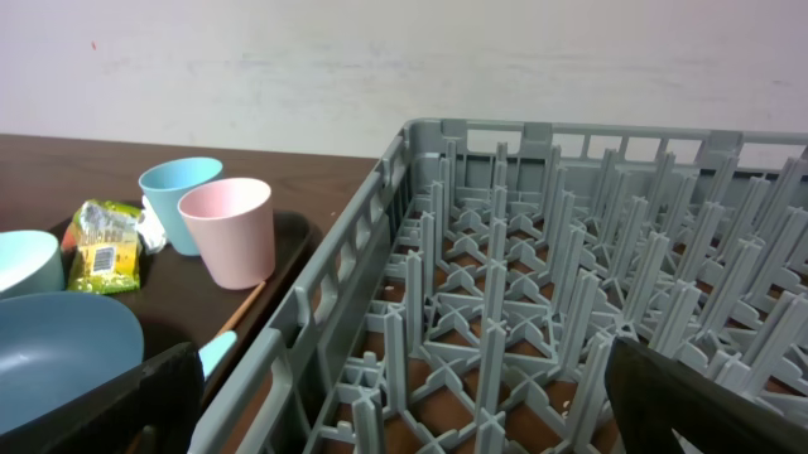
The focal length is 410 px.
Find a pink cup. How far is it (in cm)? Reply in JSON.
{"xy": [240, 227], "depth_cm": 33.5}
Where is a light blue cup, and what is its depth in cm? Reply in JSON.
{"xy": [178, 175], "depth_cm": 42.0}
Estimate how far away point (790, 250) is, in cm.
33.8
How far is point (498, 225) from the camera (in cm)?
35.6
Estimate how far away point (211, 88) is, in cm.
65.3
